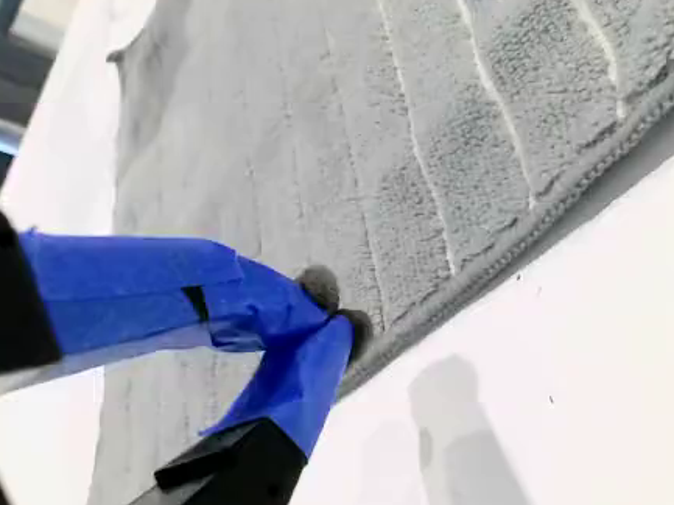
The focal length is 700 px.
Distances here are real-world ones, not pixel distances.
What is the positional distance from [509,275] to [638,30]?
0.052m

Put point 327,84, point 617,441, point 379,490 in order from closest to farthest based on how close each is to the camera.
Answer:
point 617,441 < point 379,490 < point 327,84

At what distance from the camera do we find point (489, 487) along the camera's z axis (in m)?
0.134

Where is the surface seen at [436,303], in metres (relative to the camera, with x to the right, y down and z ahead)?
(0.022, 0.011, 0.153)

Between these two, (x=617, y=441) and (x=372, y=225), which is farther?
(x=372, y=225)

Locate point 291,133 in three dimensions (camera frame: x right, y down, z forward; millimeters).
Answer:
(-15, -40, 240)

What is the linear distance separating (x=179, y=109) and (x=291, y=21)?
4.25 inches

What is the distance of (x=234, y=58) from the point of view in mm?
309

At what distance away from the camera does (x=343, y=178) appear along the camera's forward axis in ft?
0.662

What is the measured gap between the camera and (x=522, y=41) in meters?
0.150

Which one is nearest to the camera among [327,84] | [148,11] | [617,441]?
[617,441]

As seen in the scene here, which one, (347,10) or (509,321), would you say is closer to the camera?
(509,321)

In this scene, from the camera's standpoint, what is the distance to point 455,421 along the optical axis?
145mm

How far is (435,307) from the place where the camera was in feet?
0.503

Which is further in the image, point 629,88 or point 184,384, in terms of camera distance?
point 184,384

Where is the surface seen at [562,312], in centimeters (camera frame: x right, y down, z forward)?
(4.3, 1.1, 13.0)

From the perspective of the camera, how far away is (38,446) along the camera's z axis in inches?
15.77

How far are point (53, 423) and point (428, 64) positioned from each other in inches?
11.97

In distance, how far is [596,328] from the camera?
12.3cm

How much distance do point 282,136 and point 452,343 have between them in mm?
119

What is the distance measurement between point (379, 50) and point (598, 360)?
0.389 feet

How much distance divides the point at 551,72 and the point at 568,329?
5.3 centimetres

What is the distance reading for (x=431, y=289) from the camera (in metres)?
0.155
